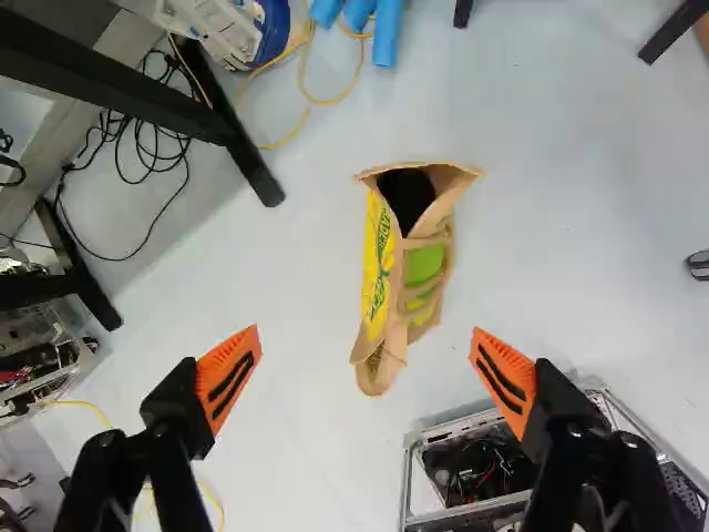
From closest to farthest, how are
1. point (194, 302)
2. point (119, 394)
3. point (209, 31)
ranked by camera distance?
point (209, 31) → point (194, 302) → point (119, 394)

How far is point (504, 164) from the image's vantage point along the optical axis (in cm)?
68.1

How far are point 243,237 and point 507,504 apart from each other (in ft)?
3.179

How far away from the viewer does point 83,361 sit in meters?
1.004

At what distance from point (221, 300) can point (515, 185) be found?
3.282ft

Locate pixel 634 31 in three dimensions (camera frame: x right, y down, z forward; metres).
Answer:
(0.629, -0.574, 0.567)

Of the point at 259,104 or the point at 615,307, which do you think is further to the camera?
the point at 259,104

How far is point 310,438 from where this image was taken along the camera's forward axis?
97.6cm

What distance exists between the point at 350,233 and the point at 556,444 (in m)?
0.739

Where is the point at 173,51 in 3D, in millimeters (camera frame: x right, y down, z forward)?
(-592, -703, 792)

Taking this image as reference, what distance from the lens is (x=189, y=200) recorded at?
892mm

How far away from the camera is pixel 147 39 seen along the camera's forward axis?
0.770m

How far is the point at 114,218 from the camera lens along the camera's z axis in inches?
38.32

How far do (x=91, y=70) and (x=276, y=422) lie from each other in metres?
1.069

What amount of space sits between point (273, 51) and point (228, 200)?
43.8cm

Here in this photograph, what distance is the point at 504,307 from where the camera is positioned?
74.9 cm

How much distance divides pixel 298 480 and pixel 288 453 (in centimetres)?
12.1

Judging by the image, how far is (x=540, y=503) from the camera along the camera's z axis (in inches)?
3.16

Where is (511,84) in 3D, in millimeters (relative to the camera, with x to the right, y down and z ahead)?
(366, -479, 643)

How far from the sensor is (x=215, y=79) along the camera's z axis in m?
0.779

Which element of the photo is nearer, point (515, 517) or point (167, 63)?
point (515, 517)

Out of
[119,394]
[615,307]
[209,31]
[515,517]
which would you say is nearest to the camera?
[515,517]

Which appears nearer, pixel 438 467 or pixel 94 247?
pixel 438 467
